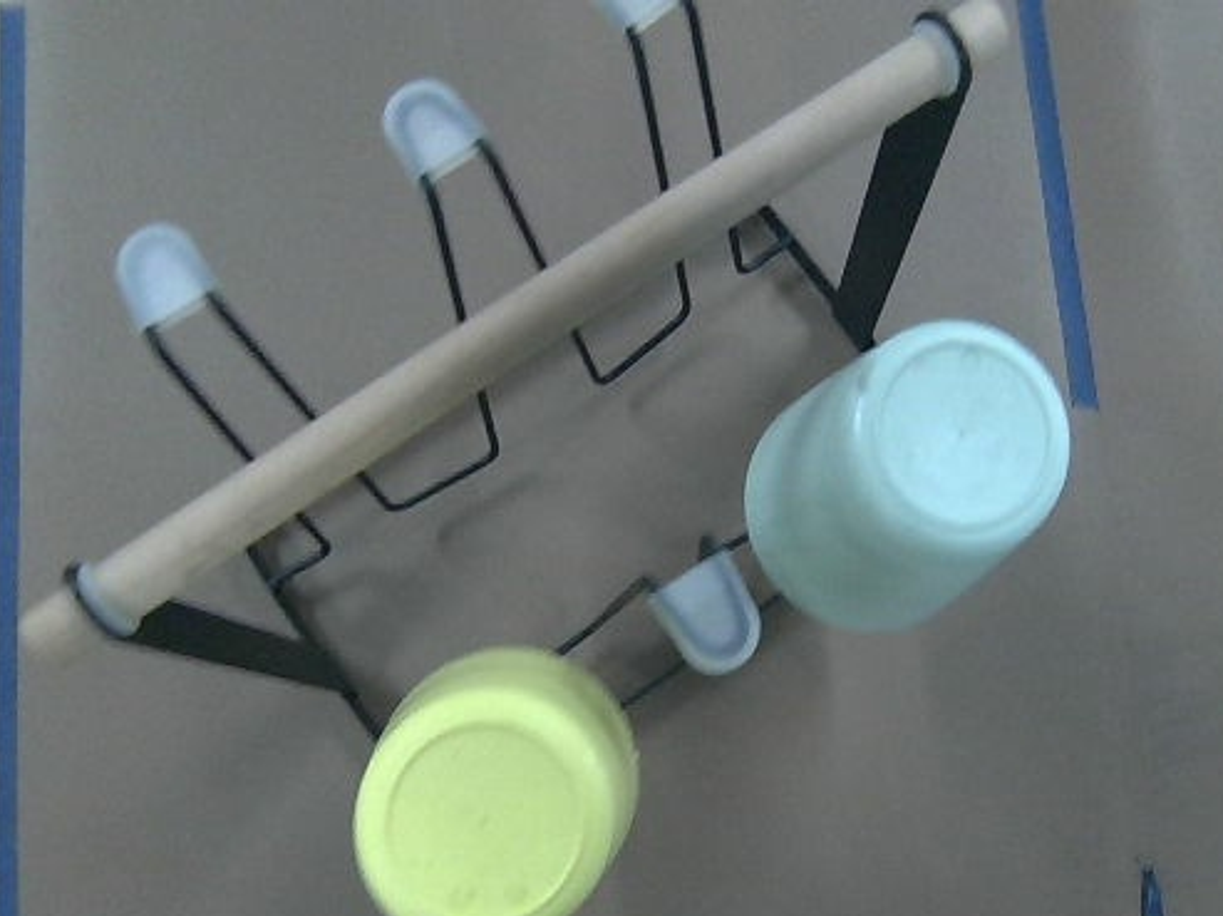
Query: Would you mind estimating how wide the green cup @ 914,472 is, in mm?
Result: It measures about 64 mm.
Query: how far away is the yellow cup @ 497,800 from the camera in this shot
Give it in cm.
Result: Depth: 25.8 cm.
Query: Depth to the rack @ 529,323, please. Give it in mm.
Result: It's 259 mm away.
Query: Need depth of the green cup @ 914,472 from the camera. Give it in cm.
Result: Looks like 28.2 cm.
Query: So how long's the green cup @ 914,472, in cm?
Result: Roughly 9.7 cm at its longest.
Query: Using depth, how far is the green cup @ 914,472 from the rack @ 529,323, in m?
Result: 0.098 m or so.
